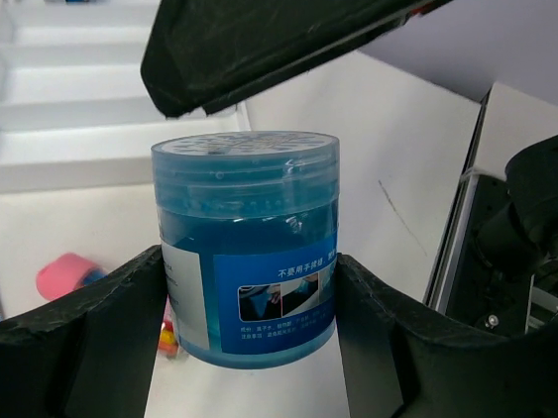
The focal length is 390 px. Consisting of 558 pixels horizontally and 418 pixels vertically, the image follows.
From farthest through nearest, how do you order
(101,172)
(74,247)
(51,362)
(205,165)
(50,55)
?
(50,55)
(101,172)
(74,247)
(205,165)
(51,362)

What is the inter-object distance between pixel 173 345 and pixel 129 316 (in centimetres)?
20.4

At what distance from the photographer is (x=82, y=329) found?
0.077m

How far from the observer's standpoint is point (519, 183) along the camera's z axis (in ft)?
1.065

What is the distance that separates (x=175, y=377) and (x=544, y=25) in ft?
1.939

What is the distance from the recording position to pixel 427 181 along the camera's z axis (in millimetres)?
460

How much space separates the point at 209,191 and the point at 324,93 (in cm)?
44.0

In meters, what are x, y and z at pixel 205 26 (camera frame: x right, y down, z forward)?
(-0.015, -0.037, 0.079)

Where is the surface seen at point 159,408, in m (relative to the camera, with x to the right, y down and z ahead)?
(-0.091, 0.152, 0.288)

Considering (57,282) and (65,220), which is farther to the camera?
(65,220)

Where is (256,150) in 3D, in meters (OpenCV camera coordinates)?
(-0.007, -0.017, 0.116)

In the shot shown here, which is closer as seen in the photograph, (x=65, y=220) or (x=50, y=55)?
(x=65, y=220)

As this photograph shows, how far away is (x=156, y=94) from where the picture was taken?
3.29 inches

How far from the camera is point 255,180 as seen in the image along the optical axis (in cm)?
10.9

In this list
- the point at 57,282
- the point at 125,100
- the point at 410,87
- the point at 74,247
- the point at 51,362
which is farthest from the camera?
the point at 410,87

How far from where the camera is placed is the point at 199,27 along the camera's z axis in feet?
0.259

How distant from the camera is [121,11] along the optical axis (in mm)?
510

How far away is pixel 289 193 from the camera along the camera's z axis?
0.112 metres

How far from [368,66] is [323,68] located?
6.9 centimetres

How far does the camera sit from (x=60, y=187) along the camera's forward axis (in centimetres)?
37.4

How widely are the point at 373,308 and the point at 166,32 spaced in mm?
77

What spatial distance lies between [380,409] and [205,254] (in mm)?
61

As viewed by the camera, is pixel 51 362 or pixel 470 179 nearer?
pixel 51 362
